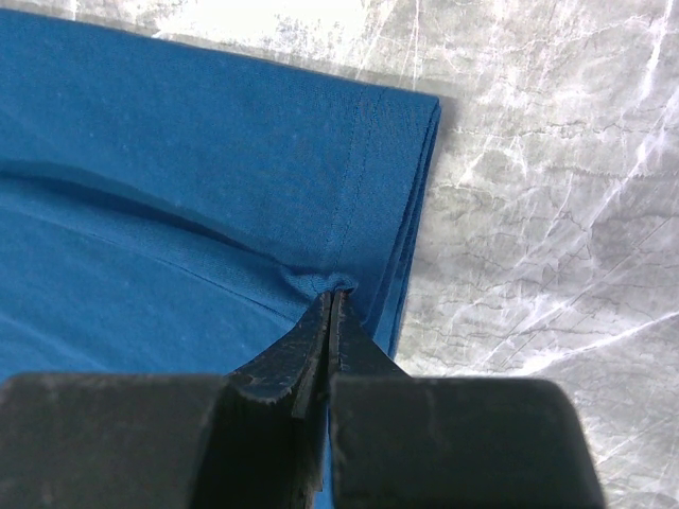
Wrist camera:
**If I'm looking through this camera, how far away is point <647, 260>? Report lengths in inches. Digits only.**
6.0

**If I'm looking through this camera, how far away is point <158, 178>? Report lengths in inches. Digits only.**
7.5

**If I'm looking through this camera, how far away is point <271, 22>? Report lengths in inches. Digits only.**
6.0

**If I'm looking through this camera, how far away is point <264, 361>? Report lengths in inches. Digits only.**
3.4

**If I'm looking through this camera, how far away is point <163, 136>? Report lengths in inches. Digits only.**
7.1

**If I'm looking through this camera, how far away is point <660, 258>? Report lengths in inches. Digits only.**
6.0

